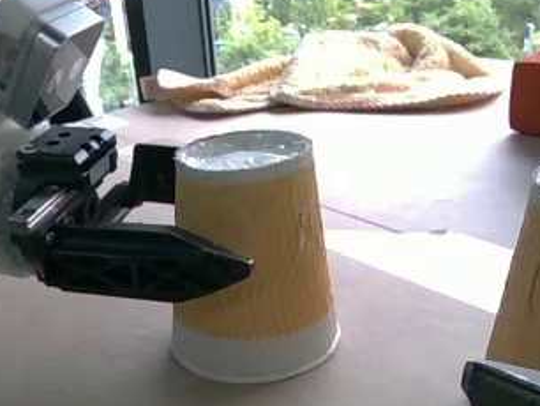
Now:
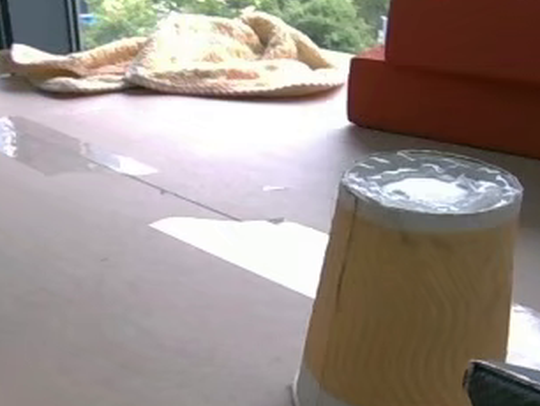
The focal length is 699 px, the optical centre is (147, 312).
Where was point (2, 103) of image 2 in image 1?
[149, 126]
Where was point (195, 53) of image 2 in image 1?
[340, 69]
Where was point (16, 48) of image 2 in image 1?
[162, 74]
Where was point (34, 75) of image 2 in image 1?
[178, 98]
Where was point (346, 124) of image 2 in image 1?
[509, 132]
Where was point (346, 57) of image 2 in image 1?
[505, 63]
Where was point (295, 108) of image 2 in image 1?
[450, 118]
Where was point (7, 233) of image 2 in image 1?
hidden
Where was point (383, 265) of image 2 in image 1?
out of view
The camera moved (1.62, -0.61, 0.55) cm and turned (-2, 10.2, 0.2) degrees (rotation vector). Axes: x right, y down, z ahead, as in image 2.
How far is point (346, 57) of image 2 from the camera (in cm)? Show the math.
In image 1: (505, 63)
Lens distortion: too large to triangulate
Estimated depth ~ 53.6 cm
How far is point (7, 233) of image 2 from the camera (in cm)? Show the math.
In image 1: hidden, so can't triangulate
Estimated depth ~ 38.2 cm
